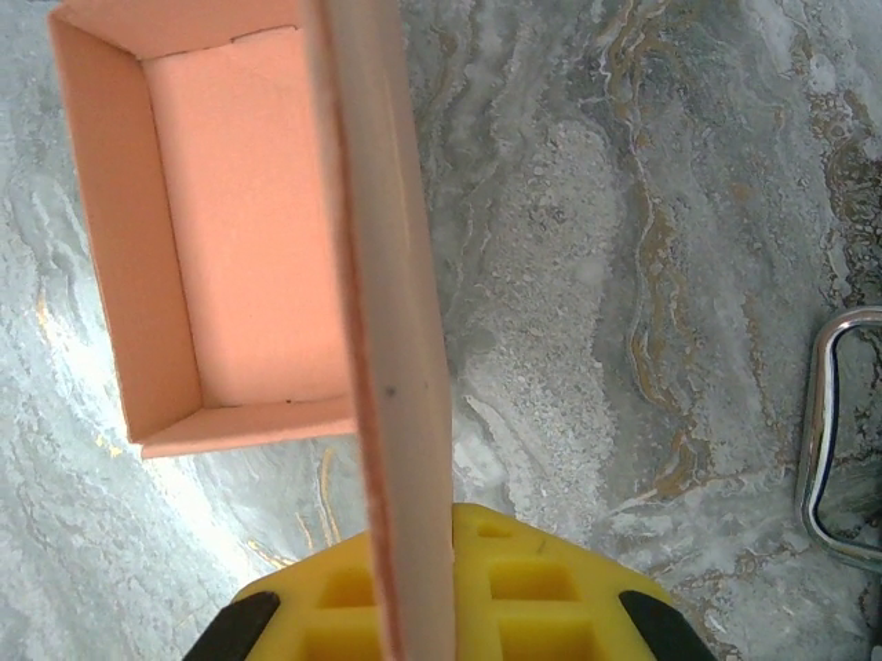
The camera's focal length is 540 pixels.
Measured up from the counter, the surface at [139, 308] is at three centimetres.
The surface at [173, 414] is two centimetres above the counter.
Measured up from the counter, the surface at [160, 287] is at two centimetres.
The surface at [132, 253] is three centimetres above the counter.
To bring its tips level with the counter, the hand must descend thirteen centimetres.
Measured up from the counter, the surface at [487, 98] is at zero centimetres.
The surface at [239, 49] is two centimetres above the counter.
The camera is twenty-two centimetres above the counter.
